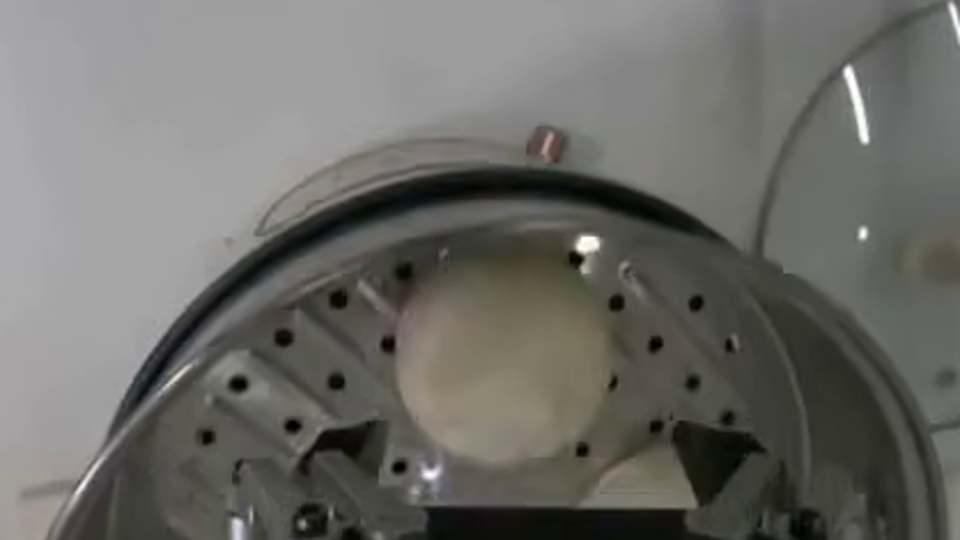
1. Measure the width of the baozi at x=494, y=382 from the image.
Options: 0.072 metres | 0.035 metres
0.072 metres
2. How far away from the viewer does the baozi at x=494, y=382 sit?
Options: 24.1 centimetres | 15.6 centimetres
24.1 centimetres
